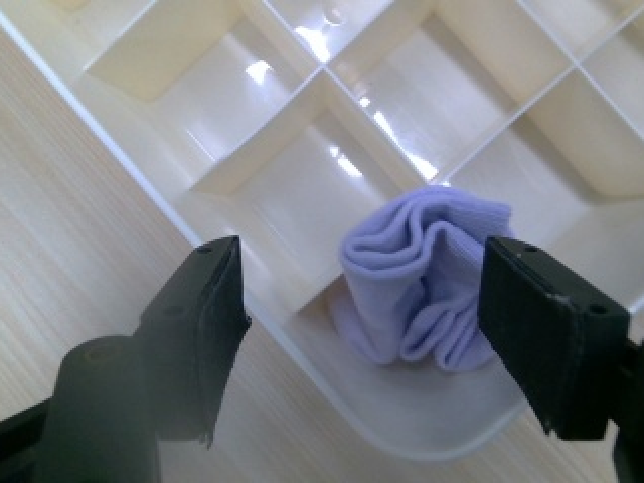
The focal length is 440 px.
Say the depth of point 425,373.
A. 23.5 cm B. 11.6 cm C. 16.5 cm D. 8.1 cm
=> C. 16.5 cm
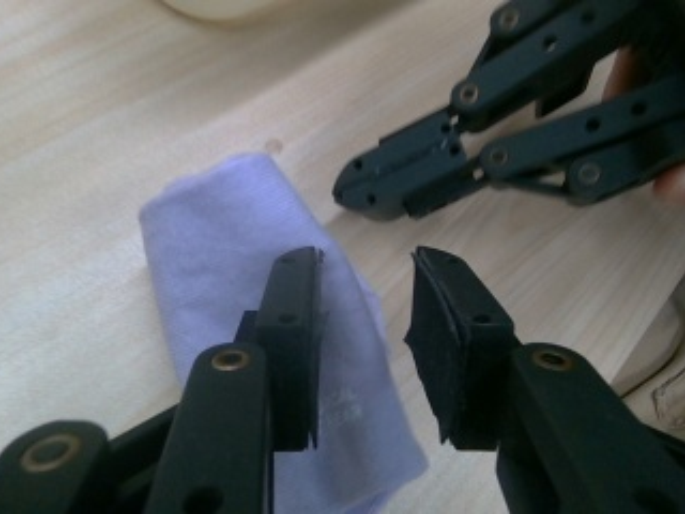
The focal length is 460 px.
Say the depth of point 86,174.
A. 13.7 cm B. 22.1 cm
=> A. 13.7 cm
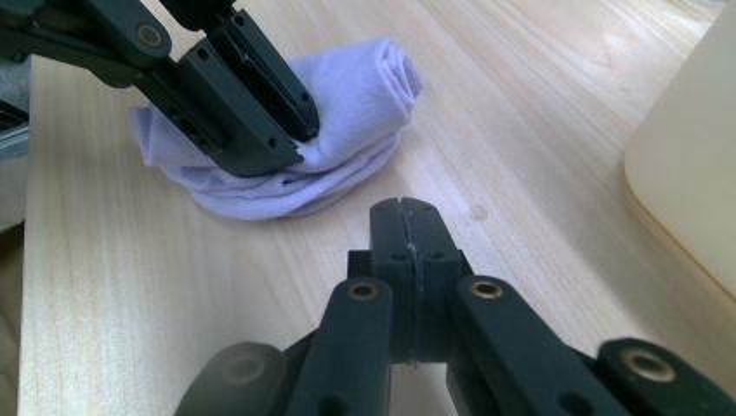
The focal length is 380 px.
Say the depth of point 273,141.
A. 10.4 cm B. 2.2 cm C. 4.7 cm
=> A. 10.4 cm
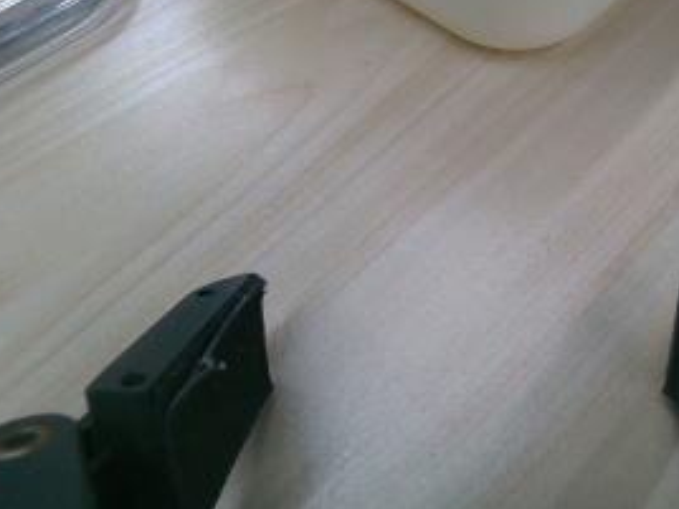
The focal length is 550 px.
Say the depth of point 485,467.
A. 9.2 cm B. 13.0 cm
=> A. 9.2 cm
